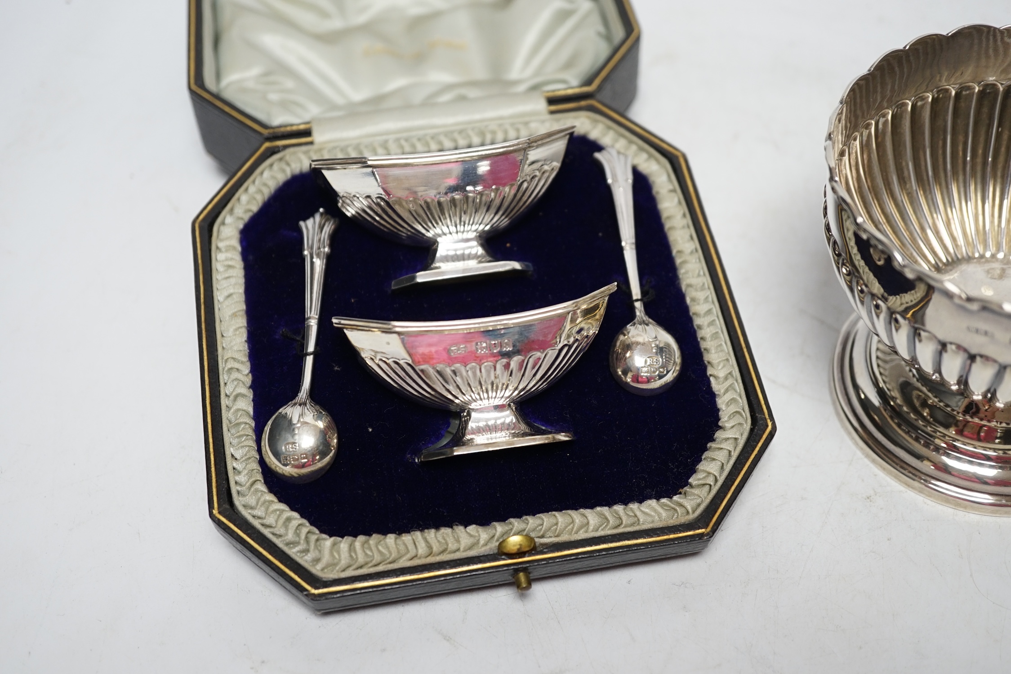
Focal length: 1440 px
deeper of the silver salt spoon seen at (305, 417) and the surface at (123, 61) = surface at (123, 61)
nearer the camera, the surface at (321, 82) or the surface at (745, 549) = surface at (745, 549)
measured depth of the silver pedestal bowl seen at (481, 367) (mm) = 398
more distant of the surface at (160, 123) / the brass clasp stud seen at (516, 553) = surface at (160, 123)
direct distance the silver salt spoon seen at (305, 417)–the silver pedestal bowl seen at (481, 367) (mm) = 52
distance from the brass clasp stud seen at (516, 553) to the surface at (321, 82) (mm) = 203
